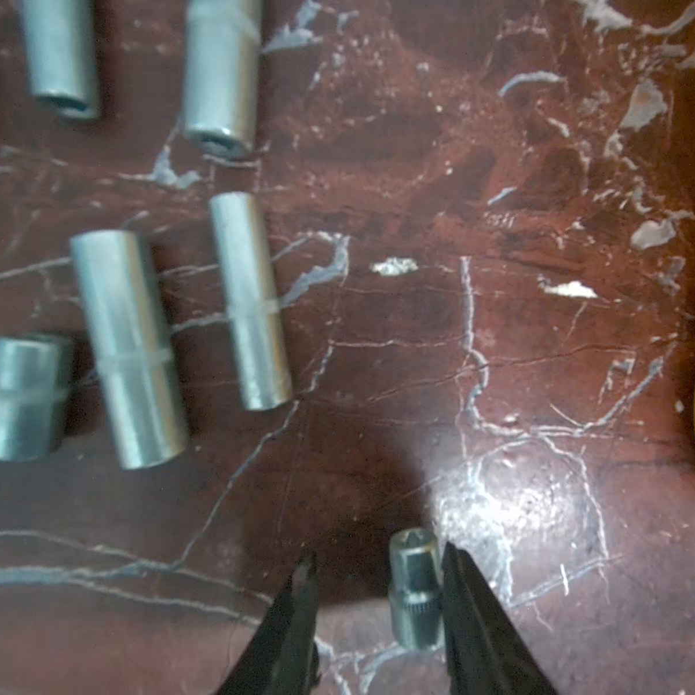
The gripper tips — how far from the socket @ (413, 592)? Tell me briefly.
Measured from the fingertips, the socket @ (413, 592) is 0.009 m away.
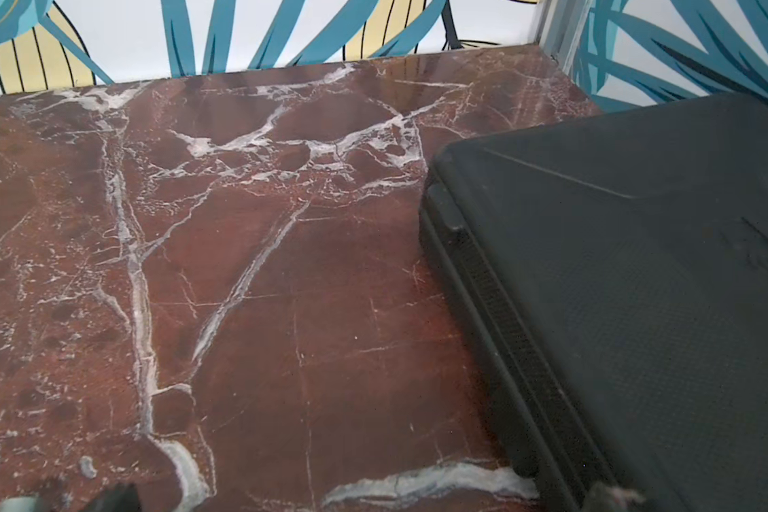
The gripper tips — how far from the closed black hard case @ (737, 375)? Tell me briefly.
Measured from the fingertips, the closed black hard case @ (737, 375) is 0.128 m away.
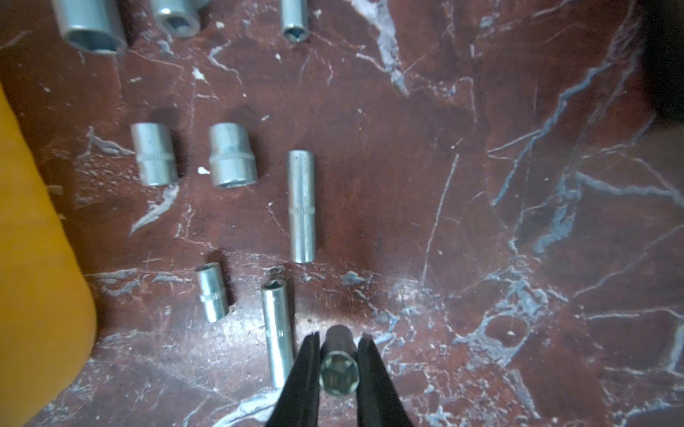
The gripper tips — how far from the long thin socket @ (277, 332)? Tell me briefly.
Measured from the fingertips, the long thin socket @ (277, 332) is 0.034 m away.
